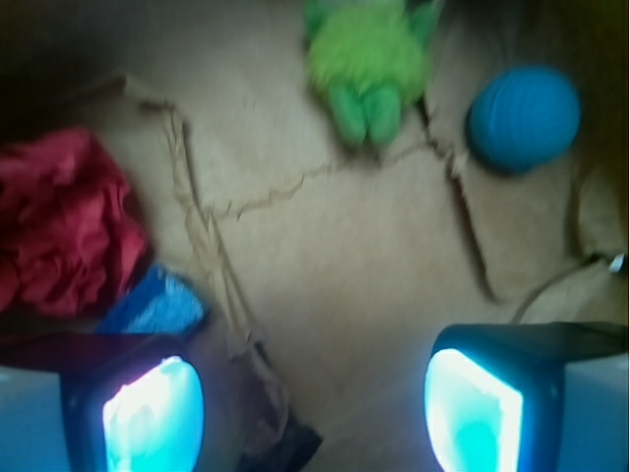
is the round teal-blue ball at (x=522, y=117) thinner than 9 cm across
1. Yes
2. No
1.

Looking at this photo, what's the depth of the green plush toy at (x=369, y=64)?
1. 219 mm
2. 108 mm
2.

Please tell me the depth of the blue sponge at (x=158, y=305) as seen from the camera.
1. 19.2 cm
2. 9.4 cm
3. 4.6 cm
2.

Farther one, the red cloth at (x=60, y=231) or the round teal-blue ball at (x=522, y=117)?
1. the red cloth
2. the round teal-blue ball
2.

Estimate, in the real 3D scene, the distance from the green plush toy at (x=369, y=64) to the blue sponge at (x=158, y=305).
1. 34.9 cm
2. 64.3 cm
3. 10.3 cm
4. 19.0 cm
3.

